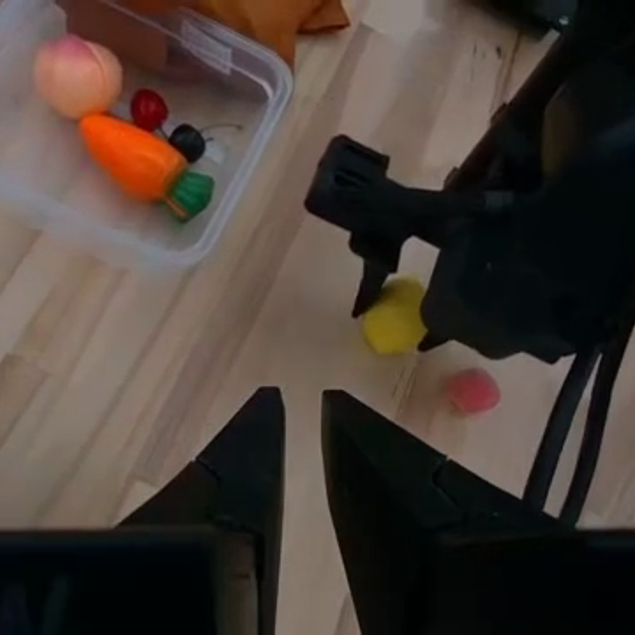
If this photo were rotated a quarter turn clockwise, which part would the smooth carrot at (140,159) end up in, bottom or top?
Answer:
top
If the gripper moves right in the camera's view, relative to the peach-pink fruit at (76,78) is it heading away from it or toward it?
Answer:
away from it
